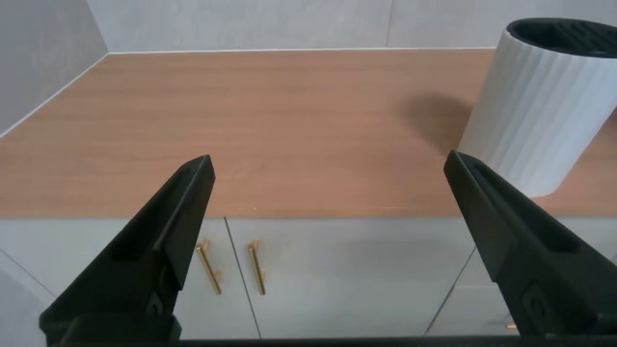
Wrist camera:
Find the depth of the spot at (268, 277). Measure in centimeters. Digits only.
53.2
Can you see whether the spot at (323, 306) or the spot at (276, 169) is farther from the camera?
spot at (323, 306)
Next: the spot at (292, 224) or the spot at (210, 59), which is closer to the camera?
spot at (292, 224)
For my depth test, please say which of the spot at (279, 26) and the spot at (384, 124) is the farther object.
spot at (279, 26)
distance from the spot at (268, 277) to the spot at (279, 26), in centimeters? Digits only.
61.9
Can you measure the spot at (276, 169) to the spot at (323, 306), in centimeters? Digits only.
34.3
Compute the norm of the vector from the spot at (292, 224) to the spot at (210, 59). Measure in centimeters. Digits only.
58.1
